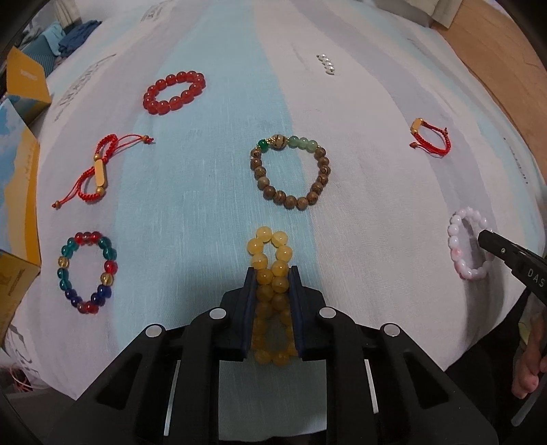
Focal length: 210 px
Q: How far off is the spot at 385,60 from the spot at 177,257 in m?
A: 0.466 metres
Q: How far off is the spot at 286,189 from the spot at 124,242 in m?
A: 0.122 metres
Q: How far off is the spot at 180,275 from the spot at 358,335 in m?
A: 0.105 metres
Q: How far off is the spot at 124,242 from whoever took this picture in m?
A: 0.122 metres
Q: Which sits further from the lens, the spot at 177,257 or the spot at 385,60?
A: the spot at 385,60
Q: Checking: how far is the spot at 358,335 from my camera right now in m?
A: 0.063 metres
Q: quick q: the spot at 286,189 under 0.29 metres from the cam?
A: yes
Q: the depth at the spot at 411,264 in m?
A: 0.133 metres
